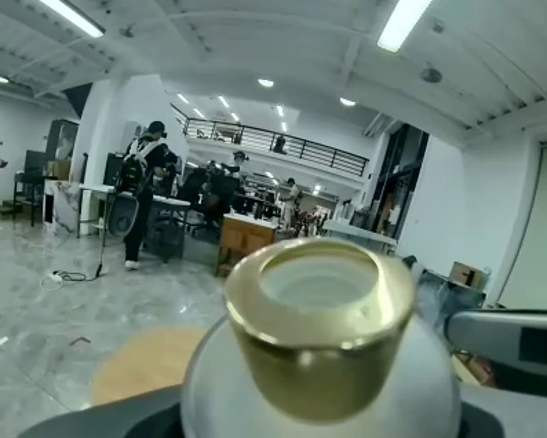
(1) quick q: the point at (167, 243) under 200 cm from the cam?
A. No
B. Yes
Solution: A. No
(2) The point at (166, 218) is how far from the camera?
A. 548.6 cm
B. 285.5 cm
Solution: B. 285.5 cm
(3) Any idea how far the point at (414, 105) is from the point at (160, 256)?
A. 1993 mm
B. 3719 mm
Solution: B. 3719 mm
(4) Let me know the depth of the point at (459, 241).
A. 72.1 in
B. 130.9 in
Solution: A. 72.1 in
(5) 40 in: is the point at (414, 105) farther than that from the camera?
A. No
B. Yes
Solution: B. Yes
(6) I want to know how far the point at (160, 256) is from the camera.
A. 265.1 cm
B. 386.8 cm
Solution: A. 265.1 cm
